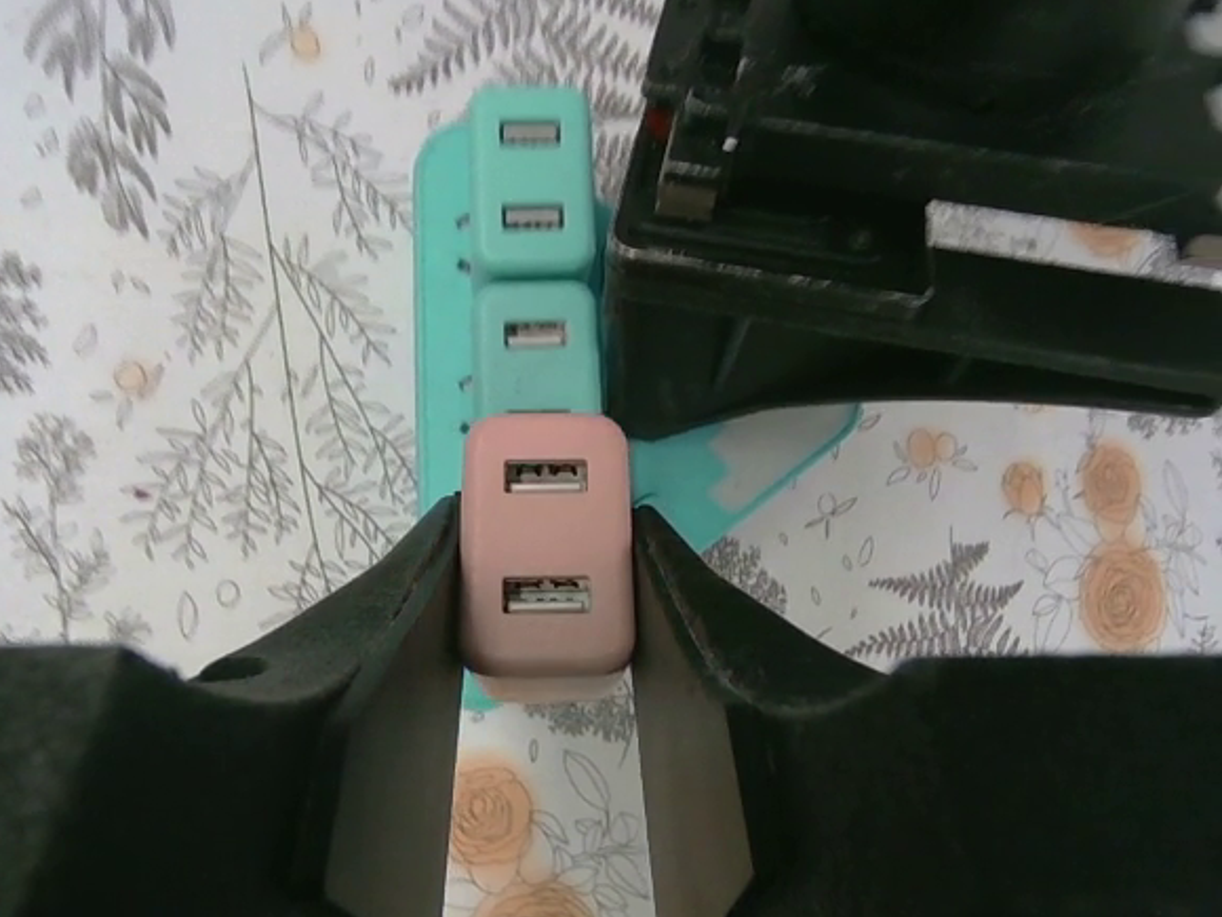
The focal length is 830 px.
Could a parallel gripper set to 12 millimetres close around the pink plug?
No.
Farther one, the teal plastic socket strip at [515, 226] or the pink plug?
The teal plastic socket strip is deeper.
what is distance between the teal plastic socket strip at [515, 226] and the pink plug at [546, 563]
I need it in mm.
About 76 millimetres, straight-line.
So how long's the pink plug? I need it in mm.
About 42 millimetres.
